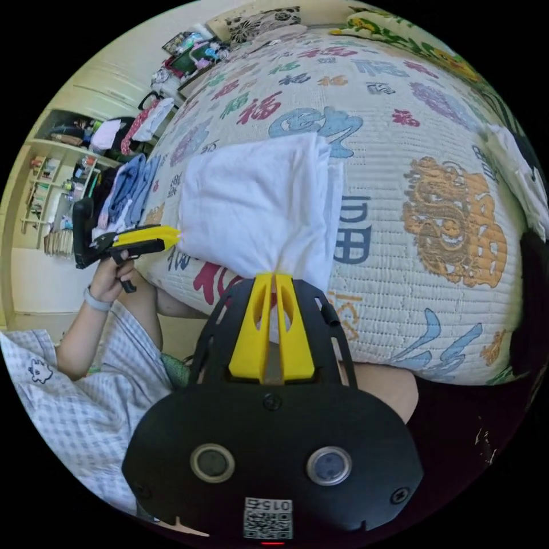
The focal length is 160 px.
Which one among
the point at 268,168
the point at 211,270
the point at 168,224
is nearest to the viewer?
the point at 268,168

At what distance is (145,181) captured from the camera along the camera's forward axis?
0.391m

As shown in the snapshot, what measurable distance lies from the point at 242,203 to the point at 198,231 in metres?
0.083

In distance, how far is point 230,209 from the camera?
19.2 centimetres

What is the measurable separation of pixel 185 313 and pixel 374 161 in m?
0.648

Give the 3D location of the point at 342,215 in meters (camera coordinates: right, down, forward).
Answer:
(0.072, -0.068, 0.158)

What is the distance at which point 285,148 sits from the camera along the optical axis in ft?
0.536

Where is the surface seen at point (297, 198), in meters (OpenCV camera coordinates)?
(0.023, -0.085, 0.159)

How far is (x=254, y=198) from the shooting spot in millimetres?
179

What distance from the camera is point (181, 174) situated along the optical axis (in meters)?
0.308

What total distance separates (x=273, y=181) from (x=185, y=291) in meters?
0.248

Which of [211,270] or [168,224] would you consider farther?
[168,224]

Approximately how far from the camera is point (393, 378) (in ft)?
0.415

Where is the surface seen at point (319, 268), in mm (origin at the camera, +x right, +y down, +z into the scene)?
(43, -10, 154)

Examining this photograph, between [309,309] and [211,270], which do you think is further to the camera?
[211,270]

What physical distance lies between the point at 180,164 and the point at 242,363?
0.482 m

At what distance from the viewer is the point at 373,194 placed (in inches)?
5.60

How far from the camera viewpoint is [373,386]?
5.19 inches

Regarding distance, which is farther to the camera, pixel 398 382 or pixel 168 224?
pixel 168 224

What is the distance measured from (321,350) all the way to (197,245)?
223mm

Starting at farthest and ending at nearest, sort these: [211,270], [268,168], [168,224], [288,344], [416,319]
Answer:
[168,224]
[211,270]
[268,168]
[416,319]
[288,344]

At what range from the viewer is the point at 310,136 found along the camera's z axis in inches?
6.03

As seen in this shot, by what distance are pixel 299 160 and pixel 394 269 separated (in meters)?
0.155
